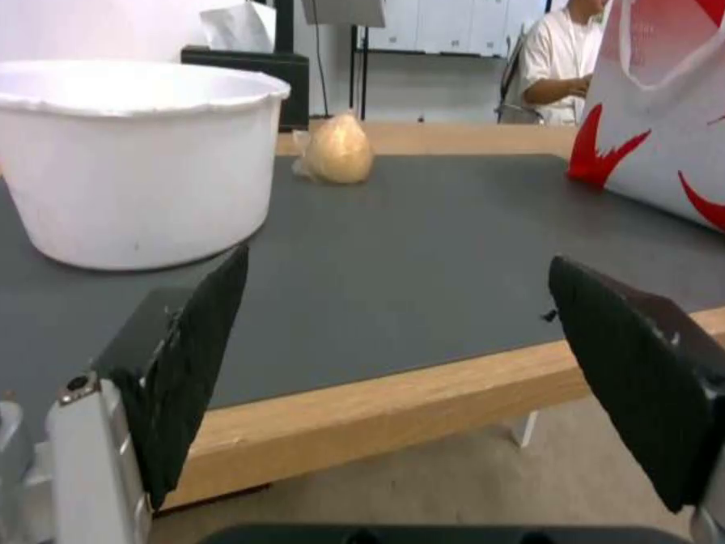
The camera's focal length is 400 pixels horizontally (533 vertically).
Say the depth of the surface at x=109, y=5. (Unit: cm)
~65.5 cm
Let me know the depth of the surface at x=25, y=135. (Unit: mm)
~248 mm
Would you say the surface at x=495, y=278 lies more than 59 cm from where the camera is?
Nope
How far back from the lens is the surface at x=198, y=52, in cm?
~61.3 cm
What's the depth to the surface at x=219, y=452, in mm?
~184 mm
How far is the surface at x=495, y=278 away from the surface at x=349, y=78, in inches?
~108.1 in
